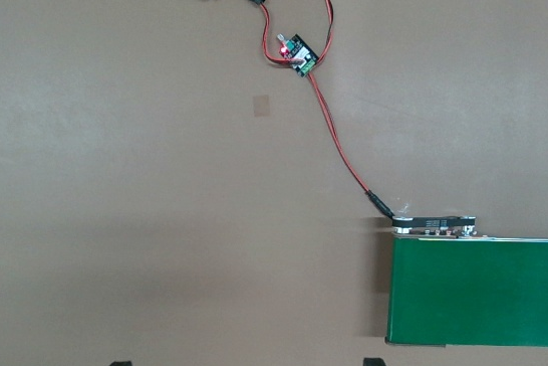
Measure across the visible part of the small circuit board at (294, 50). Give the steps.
Actual size ≈ 6.7 cm
Edges: (279, 34), (311, 68)
Size in the image = √((311 − 279)² + (68 − 34)²) = 47 px
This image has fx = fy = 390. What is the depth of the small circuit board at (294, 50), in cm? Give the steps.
Distance = focal length × actual size ÷ size in the image = 390 × 6.7 ÷ 47 = 55.6 cm
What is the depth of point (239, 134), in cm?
57.2
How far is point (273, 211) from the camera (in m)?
0.587
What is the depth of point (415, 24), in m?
0.542
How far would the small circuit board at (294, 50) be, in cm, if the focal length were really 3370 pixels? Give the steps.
Distance = focal length × actual size ÷ size in the image = 3370 × 6.7 ÷ 47 = 480.4 cm
